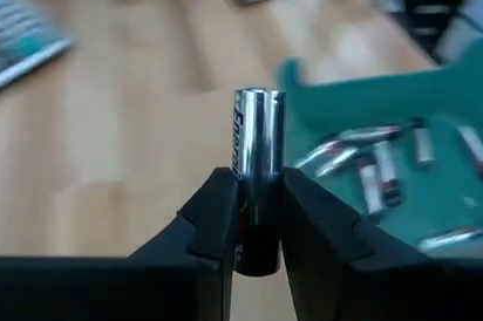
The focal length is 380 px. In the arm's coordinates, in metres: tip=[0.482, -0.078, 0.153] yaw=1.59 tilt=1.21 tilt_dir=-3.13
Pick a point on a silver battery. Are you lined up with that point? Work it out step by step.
Silver battery: at (258, 101)
Going straight down, the gripper lands at: (259, 187)
Offset right in the picture ≈ -0.002 m
Offset up in the picture ≈ 0.009 m
Picture right, in the arm's axes = (cos(yaw), sin(yaw)) = (cos(1.59), sin(1.59)) = (-0.019, 1.000)
Picture up, in the arm's axes = (-sin(yaw), cos(yaw)) = (-1.000, -0.019)
Move = offset right × picture right + offset up × picture up = -0.002 × (-0.019, 1.000) + 0.009 × (-1.000, -0.019) = (-0.009, -0.002) m
Goal = tip + move = (0.482, -0.078) + (-0.009, -0.002) = (0.473, -0.080) m
Distance to move = √((-0.009)² + (-0.002)²) = 0.009 m
Lined up (within 0.02 m)? 0.009 < 0.02, so yes
